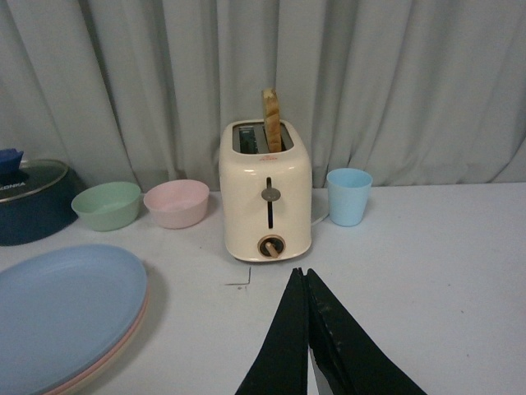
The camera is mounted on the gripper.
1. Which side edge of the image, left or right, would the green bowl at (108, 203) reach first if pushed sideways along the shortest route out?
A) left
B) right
A)
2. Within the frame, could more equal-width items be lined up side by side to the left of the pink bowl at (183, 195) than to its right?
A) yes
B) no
B)
